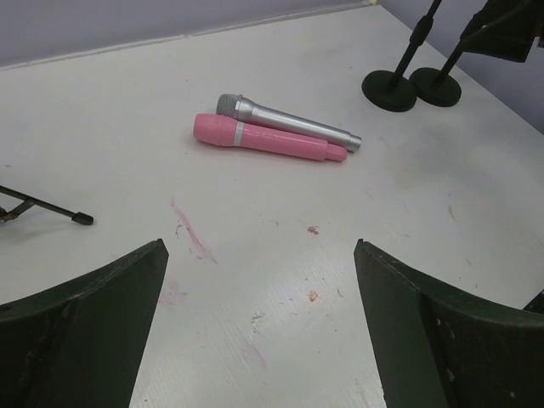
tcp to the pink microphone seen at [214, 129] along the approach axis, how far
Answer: Around 0.311 metres to go.
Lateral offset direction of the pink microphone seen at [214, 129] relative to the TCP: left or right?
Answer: Left!
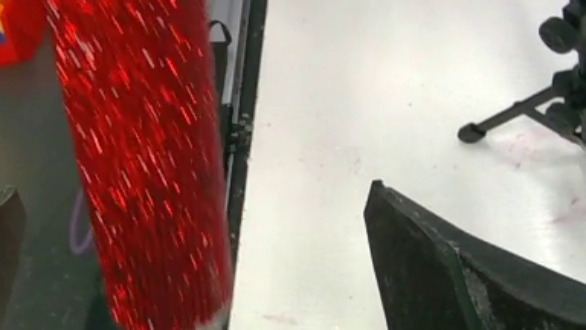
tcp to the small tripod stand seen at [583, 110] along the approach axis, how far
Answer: Around 0.170 metres to go.
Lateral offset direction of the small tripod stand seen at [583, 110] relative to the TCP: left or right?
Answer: Right!
